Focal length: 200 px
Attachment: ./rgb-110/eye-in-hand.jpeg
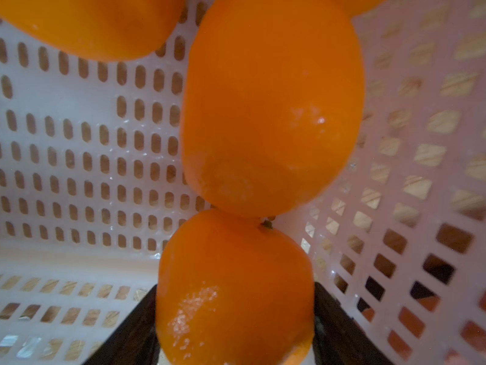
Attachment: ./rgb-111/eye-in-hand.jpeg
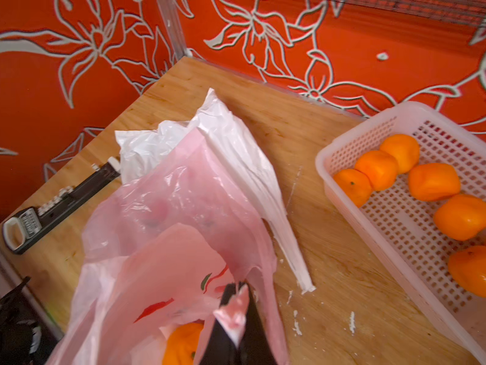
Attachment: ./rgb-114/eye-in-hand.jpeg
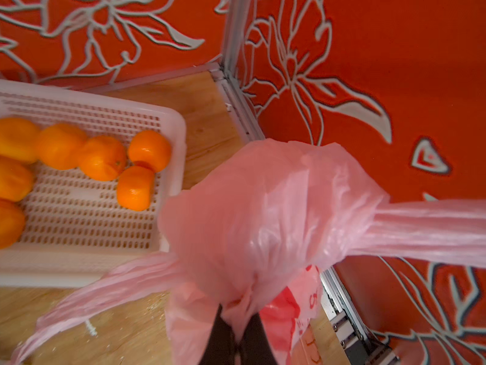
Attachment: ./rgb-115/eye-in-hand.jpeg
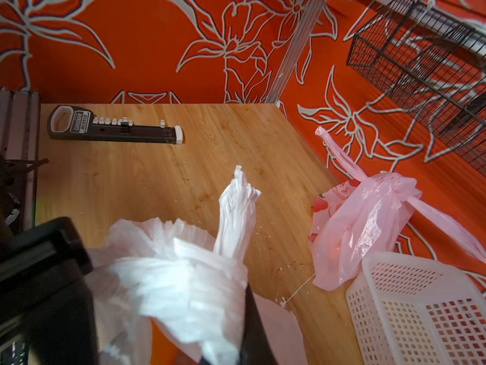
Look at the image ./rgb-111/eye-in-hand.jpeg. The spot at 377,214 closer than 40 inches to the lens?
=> yes
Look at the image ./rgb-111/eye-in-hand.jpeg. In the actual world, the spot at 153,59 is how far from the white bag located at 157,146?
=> 16.2 inches
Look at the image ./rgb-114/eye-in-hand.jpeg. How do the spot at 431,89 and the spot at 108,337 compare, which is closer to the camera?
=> the spot at 431,89
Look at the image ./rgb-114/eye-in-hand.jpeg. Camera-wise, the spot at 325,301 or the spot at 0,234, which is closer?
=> the spot at 0,234
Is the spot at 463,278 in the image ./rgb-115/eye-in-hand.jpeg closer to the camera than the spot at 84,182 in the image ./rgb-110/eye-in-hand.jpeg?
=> no
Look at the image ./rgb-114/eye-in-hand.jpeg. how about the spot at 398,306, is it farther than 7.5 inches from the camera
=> yes
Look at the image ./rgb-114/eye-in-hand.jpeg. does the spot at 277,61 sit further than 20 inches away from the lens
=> no
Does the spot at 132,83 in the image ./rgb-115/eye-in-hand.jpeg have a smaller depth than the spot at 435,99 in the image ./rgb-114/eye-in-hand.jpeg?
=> no
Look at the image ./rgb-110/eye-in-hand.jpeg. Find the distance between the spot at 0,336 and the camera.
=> 4.0 inches
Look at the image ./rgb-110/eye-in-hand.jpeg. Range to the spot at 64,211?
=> 4.9 inches
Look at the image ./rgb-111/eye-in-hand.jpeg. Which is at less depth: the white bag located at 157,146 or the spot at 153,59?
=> the white bag located at 157,146
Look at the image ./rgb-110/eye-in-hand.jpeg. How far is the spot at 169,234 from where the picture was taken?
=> 5.4 inches
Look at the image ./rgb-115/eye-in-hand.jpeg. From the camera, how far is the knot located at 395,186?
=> 14.8 inches
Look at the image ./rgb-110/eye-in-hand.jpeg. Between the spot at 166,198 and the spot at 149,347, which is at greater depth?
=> the spot at 166,198
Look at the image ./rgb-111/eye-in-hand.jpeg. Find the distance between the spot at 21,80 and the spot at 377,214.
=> 31.8 inches
